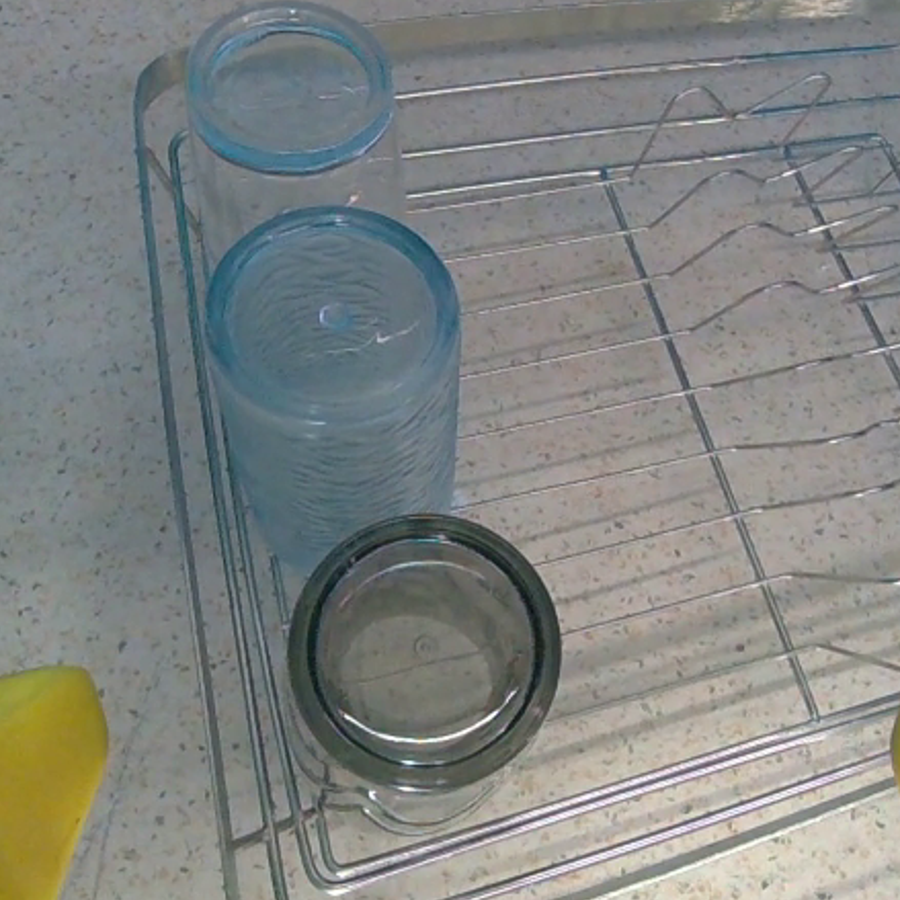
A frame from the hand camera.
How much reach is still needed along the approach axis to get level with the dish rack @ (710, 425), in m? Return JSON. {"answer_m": 0.281}
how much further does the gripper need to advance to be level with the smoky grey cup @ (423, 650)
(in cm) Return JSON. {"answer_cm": 6.3}
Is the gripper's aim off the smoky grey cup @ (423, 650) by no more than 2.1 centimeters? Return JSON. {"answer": false}
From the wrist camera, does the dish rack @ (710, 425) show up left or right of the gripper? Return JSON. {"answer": "right"}
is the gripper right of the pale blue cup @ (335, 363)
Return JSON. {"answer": true}
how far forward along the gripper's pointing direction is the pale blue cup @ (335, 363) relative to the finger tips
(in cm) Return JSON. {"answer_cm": 11.7}
